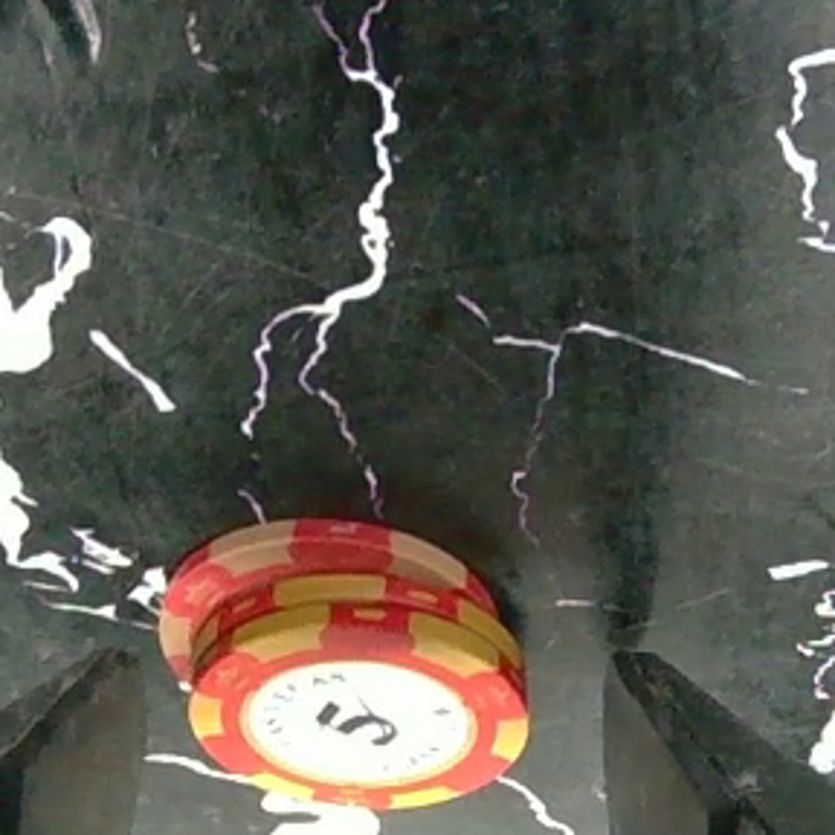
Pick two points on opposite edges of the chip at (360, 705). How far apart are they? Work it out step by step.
Physical size: about 3.8 cm
Edge pixels: (192, 705), (526, 705)
Size in pixels = 526 - 192 = 334 px
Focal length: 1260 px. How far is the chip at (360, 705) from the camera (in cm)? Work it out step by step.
Distance from the camera = focal length * physical size / size in pixels = 1260 * 3.8 / 334 = 14.3 cm
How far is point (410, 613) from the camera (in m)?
0.14
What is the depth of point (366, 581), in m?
0.14
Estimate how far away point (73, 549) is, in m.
0.14
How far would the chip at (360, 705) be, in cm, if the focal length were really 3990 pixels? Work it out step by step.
Distance from the camera = focal length * physical size / size in pixels = 3990 * 3.8 / 334 = 45.4 cm
